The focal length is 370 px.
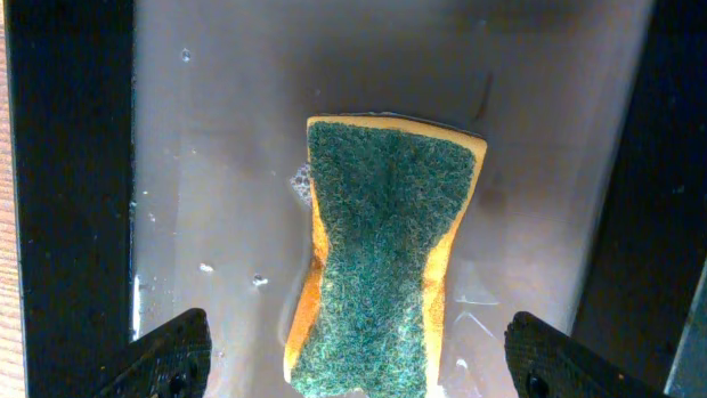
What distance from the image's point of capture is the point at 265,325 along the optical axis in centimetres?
15.1

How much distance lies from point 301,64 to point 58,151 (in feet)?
0.273

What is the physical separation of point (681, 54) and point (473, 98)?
2.22 inches

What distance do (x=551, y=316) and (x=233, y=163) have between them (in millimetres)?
131

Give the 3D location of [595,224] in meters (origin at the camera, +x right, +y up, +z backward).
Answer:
(0.083, -0.009, -0.125)

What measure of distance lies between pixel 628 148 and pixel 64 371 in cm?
20.8

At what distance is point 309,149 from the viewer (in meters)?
0.107

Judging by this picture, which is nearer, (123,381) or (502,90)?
(123,381)

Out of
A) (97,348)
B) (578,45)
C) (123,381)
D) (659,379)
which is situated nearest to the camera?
(123,381)

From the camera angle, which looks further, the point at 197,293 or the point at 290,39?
the point at 197,293

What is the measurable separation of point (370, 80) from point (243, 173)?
0.191 ft

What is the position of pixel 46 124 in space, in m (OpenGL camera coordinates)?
(-0.094, 0.023, -0.114)

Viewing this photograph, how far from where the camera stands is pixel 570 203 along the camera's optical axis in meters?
0.125

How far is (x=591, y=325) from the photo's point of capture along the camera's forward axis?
4.85 inches

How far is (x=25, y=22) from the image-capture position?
4.12 inches

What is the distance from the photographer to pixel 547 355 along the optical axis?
0.246 feet

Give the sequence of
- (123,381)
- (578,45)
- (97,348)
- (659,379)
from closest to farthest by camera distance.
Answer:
1. (123,381)
2. (659,379)
3. (578,45)
4. (97,348)

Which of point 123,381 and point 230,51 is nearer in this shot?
point 123,381

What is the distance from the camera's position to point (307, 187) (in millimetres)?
138

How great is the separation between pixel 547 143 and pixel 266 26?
105mm

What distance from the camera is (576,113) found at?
0.394ft

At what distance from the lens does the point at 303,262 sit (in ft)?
0.471

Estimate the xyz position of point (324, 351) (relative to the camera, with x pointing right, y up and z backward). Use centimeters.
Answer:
(-0.9, -4.8, -11.7)
